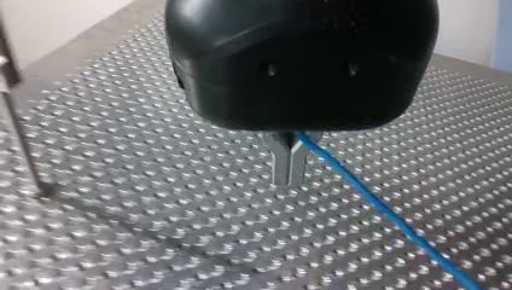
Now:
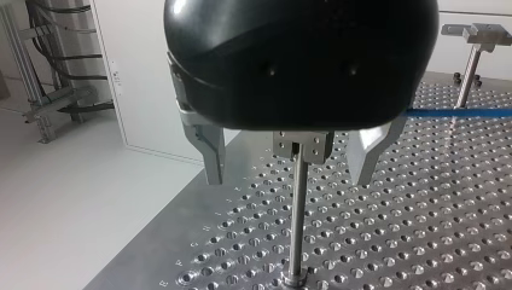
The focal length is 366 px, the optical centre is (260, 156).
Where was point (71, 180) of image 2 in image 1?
out of view
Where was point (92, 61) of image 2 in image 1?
out of view
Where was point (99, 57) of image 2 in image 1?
out of view
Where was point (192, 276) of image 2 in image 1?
out of view
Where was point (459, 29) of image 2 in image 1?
out of view
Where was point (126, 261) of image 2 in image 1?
out of view
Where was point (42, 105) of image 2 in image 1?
out of view
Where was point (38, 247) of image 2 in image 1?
out of view
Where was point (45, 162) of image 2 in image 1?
out of view
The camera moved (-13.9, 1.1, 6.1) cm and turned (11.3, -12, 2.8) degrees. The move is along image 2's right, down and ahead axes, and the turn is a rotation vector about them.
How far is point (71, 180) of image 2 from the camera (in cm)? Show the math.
In image 1: out of view, so can't triangulate
Estimated depth ≈ 155.2 cm
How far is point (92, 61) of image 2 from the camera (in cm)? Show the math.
In image 1: out of view, so can't triangulate
Estimated depth ≈ 184.7 cm
